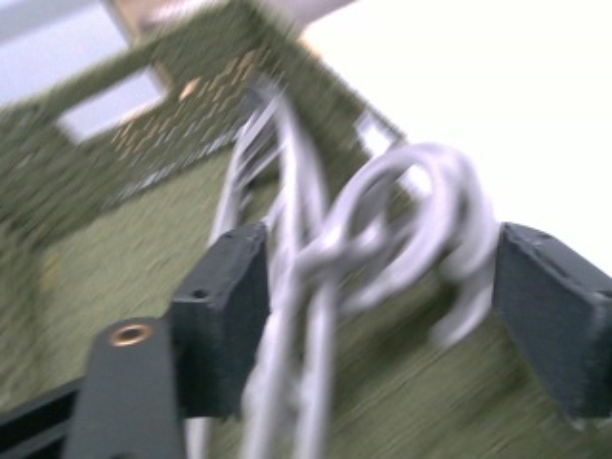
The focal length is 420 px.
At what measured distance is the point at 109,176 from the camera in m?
0.356

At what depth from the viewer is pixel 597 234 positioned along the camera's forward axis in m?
0.255

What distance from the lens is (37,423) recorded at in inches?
2.71

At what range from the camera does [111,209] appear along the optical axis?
1.212ft

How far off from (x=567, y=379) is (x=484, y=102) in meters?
0.325

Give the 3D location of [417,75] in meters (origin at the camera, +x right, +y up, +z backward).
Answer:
(0.107, 0.147, -0.389)

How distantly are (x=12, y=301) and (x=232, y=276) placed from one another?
0.290 m

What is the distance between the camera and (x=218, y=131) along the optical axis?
372 mm

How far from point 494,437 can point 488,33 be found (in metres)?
0.371

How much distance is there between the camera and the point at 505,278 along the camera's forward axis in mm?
93

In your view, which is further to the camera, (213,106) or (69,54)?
(69,54)

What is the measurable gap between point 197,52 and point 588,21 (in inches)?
14.30

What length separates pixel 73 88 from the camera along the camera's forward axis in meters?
0.302

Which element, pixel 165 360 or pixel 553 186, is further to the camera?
pixel 553 186

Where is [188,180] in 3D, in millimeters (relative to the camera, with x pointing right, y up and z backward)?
(-101, 42, -369)

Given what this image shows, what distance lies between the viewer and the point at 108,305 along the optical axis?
1.028ft

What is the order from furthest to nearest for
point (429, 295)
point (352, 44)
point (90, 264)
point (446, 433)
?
point (352, 44)
point (90, 264)
point (429, 295)
point (446, 433)
